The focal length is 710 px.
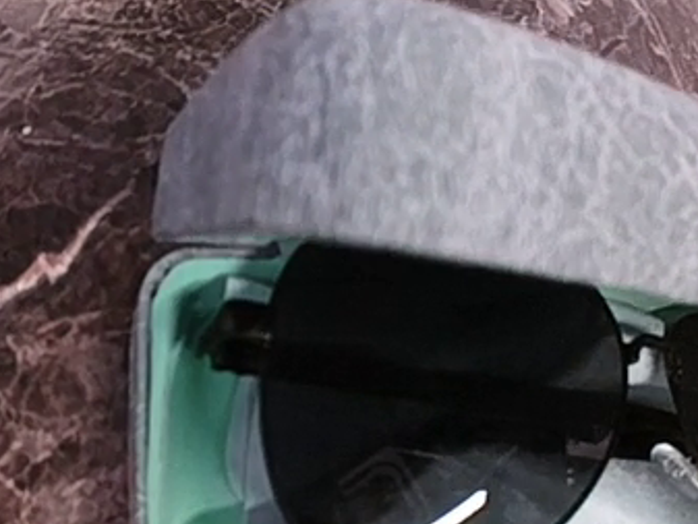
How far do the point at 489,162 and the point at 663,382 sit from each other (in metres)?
0.096

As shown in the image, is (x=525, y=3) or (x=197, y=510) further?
(x=525, y=3)

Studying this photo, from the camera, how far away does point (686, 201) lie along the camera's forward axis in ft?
0.163

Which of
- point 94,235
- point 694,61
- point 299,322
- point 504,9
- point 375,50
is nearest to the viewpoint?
point 375,50

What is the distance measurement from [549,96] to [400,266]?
5.3 centimetres

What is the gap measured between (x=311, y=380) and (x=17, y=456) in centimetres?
4.8

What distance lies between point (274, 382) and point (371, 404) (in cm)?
1.3

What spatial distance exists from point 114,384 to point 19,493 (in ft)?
0.076

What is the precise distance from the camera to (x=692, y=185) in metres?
0.050

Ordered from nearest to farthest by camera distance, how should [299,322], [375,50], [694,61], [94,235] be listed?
[375,50] → [299,322] → [94,235] → [694,61]

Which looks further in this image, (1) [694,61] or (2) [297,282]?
(1) [694,61]

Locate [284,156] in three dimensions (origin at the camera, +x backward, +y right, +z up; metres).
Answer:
(-0.042, -0.004, 0.006)

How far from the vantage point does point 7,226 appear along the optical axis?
0.358 feet

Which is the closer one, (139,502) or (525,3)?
(139,502)

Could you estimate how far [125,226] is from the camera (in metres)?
0.118

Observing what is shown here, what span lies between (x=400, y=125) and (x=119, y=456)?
3.24 inches

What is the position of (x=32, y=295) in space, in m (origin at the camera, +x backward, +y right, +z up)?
(-0.107, -0.051, -0.005)

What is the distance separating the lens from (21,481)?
0.314 feet

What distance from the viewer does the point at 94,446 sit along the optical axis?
4.02 inches

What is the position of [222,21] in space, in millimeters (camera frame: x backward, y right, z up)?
(-142, -26, 51)

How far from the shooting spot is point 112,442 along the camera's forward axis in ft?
0.340

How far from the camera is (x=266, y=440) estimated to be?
0.085 meters

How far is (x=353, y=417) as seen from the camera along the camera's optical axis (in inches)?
3.47
